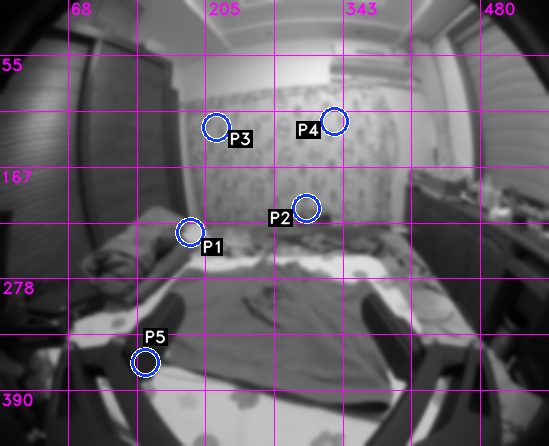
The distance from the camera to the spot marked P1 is one hundred twenty-six centimetres.
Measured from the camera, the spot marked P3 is two hundred seven centimetres away.
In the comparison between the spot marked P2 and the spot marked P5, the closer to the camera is the spot marked P5.
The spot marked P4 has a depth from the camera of one hundred eighty-four centimetres.
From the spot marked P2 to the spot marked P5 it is two hundred twelve centimetres.
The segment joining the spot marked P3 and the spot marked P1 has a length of one hundred forty-one centimetres.
